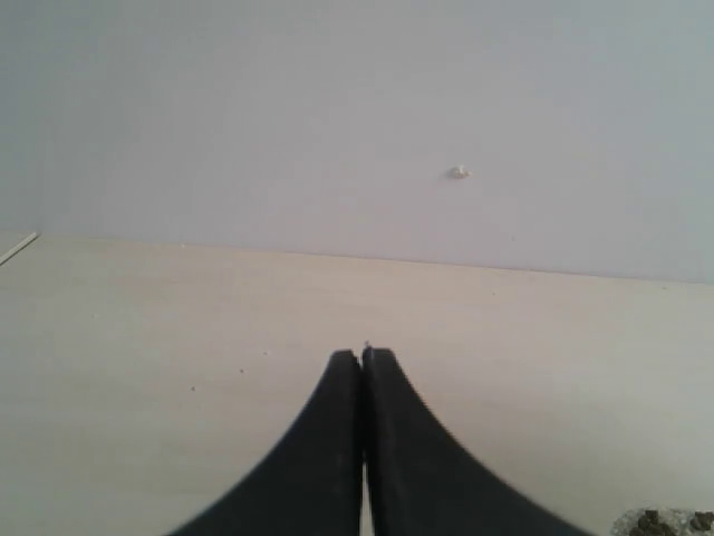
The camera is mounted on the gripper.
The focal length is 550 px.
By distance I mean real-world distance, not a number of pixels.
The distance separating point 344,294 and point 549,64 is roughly 341 mm.
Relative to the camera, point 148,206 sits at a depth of 698 mm.
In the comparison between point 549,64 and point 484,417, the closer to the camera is point 484,417.
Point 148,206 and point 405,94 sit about 348 mm from each other.
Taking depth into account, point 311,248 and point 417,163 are 177 mm apart.
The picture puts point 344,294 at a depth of 625 mm.
